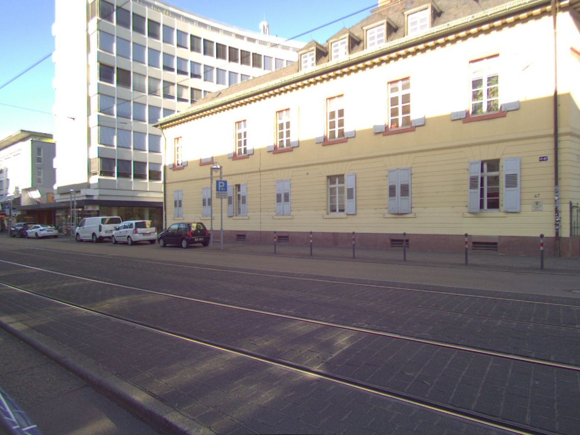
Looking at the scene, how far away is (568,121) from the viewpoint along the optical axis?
1274cm

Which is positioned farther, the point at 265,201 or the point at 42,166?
the point at 42,166

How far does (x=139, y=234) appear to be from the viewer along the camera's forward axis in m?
23.7

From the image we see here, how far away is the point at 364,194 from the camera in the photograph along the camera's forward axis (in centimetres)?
1771

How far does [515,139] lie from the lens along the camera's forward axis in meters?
13.7

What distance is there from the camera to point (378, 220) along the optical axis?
17235 mm

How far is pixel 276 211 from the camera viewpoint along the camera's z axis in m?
21.3

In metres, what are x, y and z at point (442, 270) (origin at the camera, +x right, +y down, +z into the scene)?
(4.51, 1.54, 10.77)

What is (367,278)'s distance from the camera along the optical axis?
30.6 feet

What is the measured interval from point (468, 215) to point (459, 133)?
10.9ft

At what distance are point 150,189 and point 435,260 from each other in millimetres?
35509

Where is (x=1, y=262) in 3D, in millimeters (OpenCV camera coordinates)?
(-10990, 1687, 13679)

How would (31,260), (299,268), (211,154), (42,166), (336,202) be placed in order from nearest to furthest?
(299,268) → (31,260) → (336,202) → (211,154) → (42,166)

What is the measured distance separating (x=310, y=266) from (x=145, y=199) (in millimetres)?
33709

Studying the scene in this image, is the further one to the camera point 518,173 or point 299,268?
point 518,173

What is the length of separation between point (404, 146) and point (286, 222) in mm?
7703

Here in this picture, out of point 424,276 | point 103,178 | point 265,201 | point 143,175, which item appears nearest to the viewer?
point 424,276

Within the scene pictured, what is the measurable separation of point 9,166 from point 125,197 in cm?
3380

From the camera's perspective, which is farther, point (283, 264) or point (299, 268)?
point (283, 264)

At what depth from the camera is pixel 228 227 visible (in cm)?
2397

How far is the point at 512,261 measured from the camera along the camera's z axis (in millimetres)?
12169

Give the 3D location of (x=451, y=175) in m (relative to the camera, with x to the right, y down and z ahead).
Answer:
(6.77, -1.68, 15.19)

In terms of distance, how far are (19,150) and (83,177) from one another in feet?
79.8
